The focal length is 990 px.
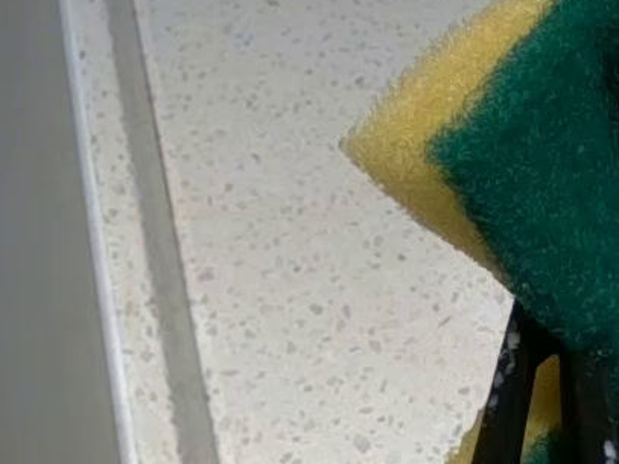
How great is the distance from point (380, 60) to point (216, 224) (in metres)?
0.093

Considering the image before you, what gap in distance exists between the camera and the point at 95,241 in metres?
0.322

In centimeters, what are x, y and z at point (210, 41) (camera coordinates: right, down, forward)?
(-3.6, -7.4, 41.8)

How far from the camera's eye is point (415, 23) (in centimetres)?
41.0

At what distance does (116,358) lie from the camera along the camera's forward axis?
30.1cm

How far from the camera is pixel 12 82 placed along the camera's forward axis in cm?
32.4

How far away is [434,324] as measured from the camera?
1.095 feet

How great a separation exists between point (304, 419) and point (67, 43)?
0.151 m

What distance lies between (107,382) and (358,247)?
0.101 metres

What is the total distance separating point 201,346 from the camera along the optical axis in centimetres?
34.5

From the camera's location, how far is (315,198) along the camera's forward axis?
37.0 cm

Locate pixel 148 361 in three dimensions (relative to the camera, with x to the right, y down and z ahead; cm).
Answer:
(-4.5, 3.8, 29.9)

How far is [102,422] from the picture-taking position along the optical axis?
28.7 cm

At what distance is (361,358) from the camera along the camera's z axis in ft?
1.090

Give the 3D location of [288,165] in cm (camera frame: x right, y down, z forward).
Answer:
(-0.6, -2.4, 38.0)
